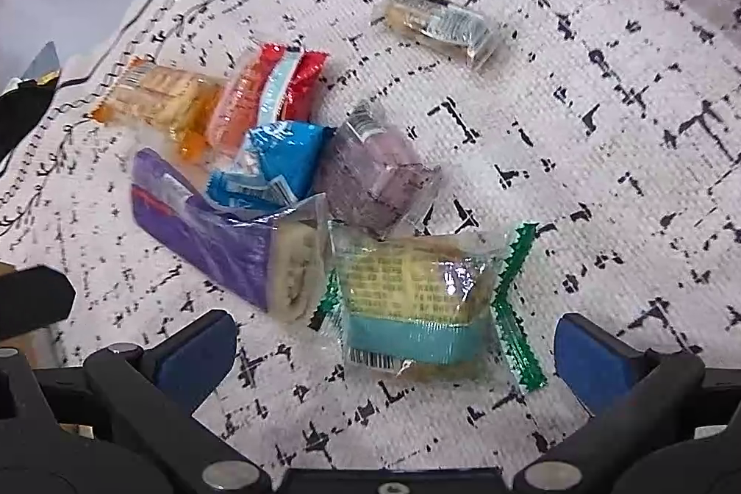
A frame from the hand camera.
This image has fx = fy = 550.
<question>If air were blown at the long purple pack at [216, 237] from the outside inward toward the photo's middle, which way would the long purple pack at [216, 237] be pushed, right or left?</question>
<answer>Right.</answer>
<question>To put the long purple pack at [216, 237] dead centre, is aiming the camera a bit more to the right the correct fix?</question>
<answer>No.</answer>
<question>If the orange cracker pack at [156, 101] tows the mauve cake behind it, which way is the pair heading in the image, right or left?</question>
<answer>Left.</answer>
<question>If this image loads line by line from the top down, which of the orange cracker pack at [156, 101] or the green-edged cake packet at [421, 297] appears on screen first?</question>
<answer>The orange cracker pack.</answer>
